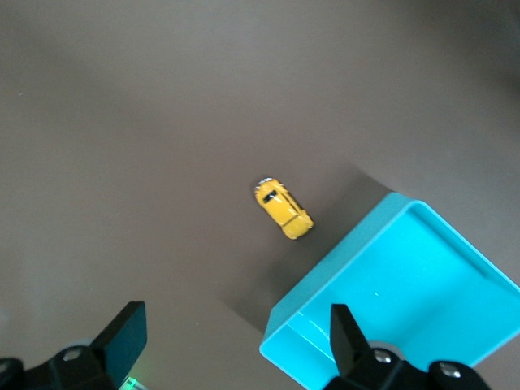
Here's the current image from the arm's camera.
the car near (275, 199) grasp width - 1.8 inches
